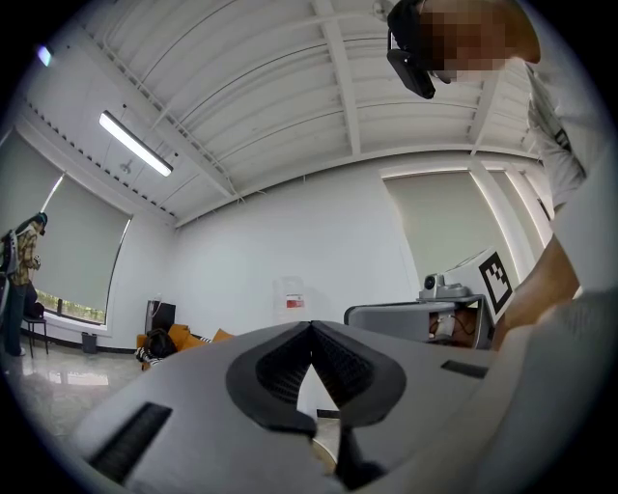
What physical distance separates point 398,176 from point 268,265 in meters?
2.070

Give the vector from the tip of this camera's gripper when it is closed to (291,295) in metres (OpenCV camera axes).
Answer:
(-0.165, 0.346, 1.032)

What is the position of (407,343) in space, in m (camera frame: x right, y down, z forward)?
(0.047, 0.048, 0.056)

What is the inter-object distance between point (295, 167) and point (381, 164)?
1.208 meters

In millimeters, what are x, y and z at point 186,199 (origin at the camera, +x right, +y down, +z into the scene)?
(-2470, -951, 2323)

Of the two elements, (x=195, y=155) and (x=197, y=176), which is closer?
(x=195, y=155)

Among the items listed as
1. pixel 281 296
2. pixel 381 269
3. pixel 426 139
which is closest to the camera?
pixel 281 296

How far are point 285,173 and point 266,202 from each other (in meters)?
0.509

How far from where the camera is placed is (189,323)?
5.654 ft

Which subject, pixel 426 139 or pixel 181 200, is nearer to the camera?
pixel 426 139

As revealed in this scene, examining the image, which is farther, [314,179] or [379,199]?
[314,179]

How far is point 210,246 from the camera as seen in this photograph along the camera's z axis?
218.2 cm

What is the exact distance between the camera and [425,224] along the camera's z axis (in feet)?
4.523

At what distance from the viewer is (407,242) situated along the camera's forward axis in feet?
4.164

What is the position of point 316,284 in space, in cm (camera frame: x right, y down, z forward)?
(5.5, 36.4, 138.4)

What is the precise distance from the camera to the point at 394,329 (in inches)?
4.42

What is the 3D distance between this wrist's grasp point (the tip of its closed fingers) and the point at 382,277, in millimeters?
1305

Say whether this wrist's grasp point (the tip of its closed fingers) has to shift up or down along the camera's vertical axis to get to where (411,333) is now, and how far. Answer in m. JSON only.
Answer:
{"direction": "down", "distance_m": 0.026}

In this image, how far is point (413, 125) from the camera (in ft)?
4.319

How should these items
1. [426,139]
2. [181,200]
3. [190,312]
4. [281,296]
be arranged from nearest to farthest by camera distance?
1. [281,296]
2. [426,139]
3. [190,312]
4. [181,200]

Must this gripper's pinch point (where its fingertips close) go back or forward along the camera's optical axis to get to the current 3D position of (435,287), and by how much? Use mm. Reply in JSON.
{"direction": "forward", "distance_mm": 37}

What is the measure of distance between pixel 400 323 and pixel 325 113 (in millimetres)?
2018

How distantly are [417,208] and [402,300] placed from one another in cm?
110.2

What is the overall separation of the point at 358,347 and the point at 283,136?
83.45 inches

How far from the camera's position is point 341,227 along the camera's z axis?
1.542 meters

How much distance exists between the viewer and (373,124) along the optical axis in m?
1.405

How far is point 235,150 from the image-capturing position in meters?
1.663
